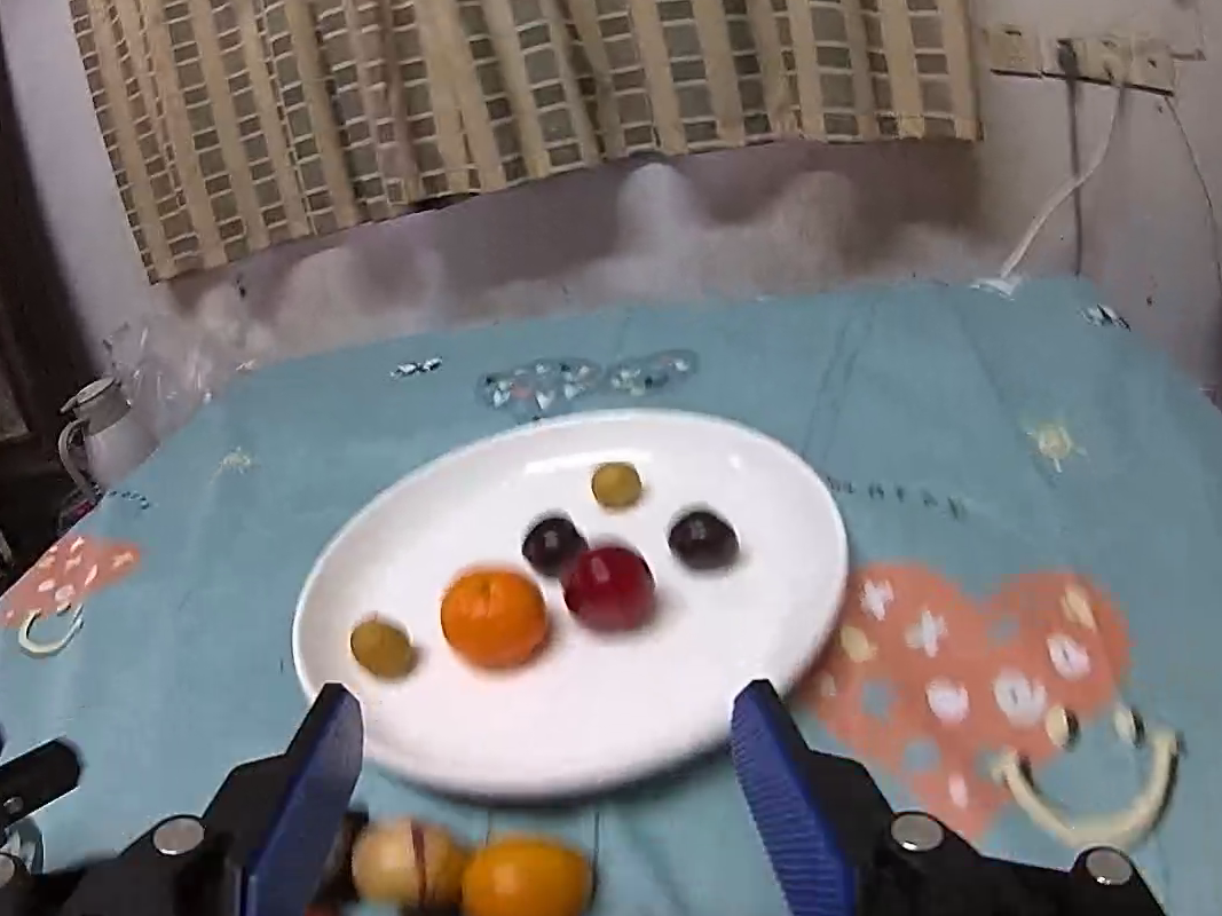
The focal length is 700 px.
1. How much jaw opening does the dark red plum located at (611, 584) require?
A grasp on the dark red plum located at (611, 584) requires a jaw opening of about 3.8 cm.
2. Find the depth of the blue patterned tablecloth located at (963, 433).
The blue patterned tablecloth located at (963, 433) is at a depth of 35.4 cm.
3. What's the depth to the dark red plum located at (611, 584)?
Along the camera's viewing axis, the dark red plum located at (611, 584) is 29.6 cm out.
